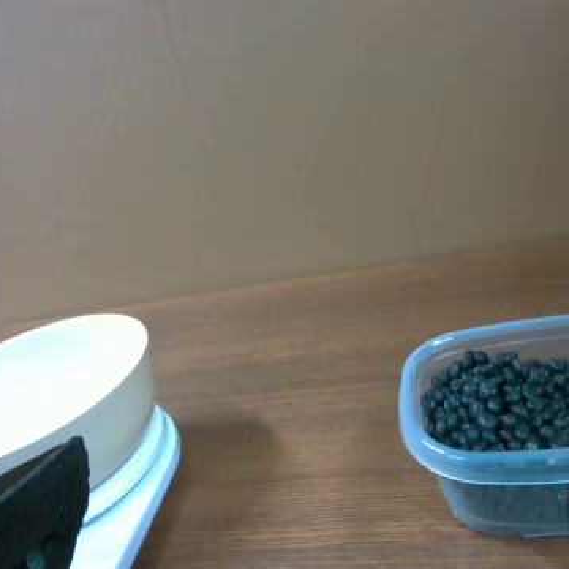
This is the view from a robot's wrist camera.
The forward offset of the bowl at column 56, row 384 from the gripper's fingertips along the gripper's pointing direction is 10.3 in.
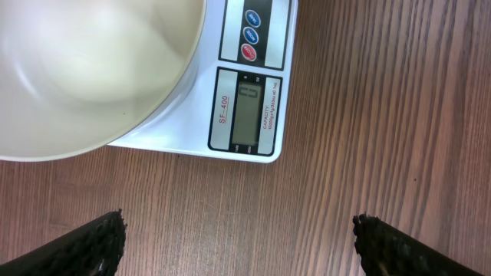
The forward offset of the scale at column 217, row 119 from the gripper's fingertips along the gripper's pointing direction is 4.6 in.
